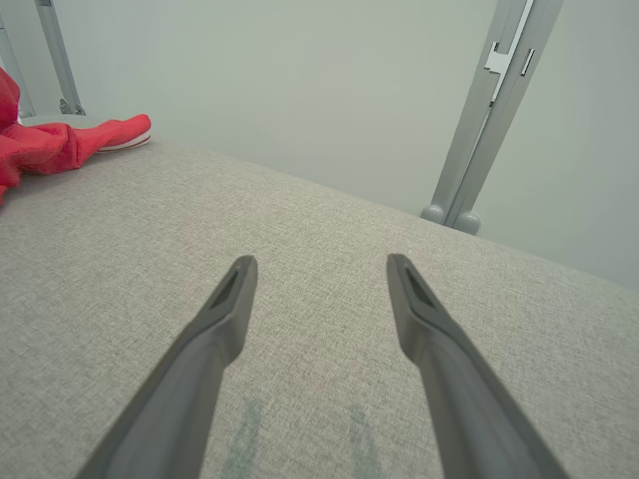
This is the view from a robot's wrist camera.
The distance between the lens and pixel (180, 180) is 10.7 in.
The distance between the lens and pixel (562, 449) is 5.3 in.
The distance between the lens and pixel (285, 299) is 7.0 in.
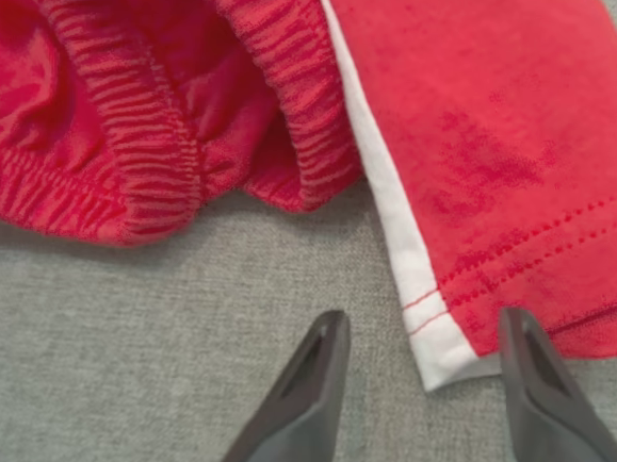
The distance between the lens and pixel (36, 292) is 5.0 in.
The distance between the lens and pixel (338, 146) is 4.3 in.
The distance between the lens and the red shorts at (74, 115) is 5.5 in.
